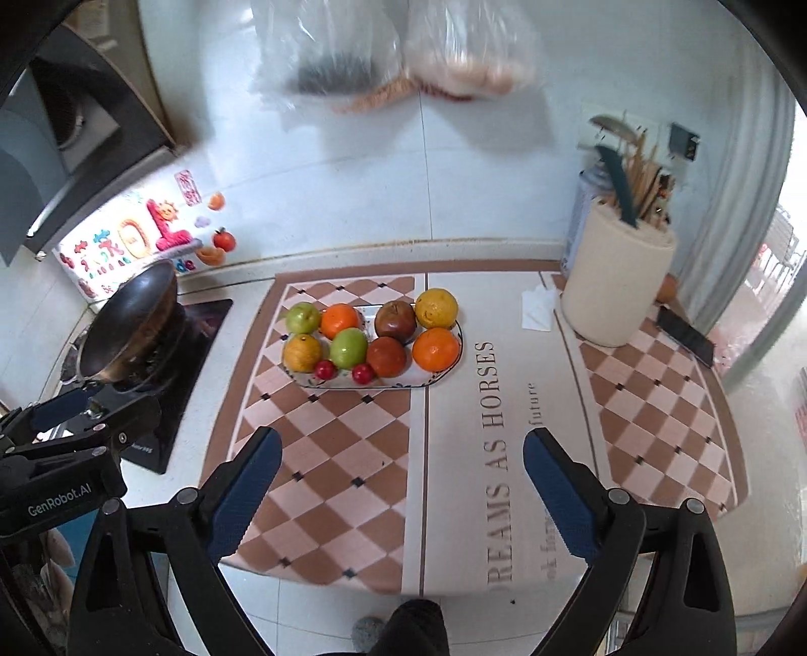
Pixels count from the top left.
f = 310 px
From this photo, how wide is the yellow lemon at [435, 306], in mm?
61 millimetres
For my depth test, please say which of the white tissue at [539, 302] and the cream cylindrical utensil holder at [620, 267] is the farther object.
The white tissue lies farther out.
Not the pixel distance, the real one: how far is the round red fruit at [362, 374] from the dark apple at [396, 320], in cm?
Roughly 9.0 centimetres in a straight line.
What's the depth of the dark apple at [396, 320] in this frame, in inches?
Somewhere near 17.3 inches.
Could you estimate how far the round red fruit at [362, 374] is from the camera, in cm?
That's 41.7 centimetres.
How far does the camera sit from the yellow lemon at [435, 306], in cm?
Maybe 42.7 centimetres.
